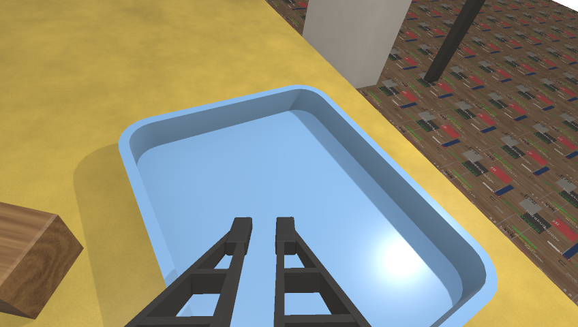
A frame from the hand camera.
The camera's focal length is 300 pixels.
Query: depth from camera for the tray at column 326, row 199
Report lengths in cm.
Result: around 23.9 centimetres
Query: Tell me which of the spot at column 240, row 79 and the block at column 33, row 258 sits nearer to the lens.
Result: the block at column 33, row 258
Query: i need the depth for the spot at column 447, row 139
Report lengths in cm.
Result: around 138.0 centimetres
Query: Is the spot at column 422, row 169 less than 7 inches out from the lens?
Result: no
